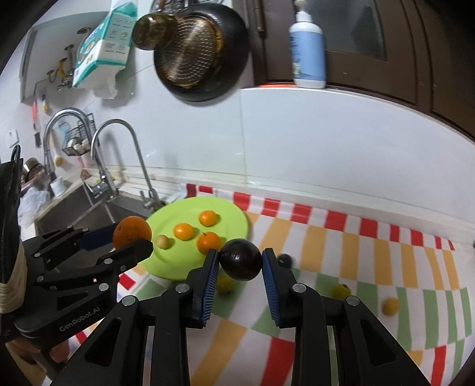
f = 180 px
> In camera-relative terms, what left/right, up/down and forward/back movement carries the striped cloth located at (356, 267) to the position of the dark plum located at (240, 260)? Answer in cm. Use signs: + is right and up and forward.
[-19.2, +6.9, -13.4]
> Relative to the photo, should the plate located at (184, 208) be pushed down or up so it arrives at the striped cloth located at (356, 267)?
down
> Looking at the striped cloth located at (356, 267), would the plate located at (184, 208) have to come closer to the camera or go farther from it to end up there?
closer
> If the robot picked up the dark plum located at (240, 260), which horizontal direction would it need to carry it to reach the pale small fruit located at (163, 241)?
left
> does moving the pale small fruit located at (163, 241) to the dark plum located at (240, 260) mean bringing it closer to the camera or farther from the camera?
closer
